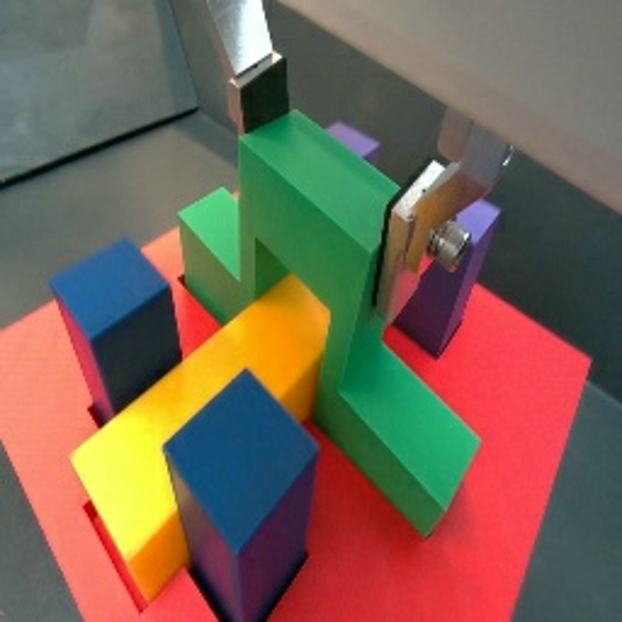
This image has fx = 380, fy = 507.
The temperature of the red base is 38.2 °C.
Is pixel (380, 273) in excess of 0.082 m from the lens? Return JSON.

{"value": true}

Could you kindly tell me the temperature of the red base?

It is 38.2 °C.

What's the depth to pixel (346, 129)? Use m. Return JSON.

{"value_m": 0.22}

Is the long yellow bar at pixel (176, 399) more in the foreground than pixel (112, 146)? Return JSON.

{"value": true}

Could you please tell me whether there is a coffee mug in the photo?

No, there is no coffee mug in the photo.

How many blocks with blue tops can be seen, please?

There are two blocks with blue tops.

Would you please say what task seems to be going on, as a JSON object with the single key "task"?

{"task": "placing or removing a green bridge-shaped block over a yellow bar on a red base"}

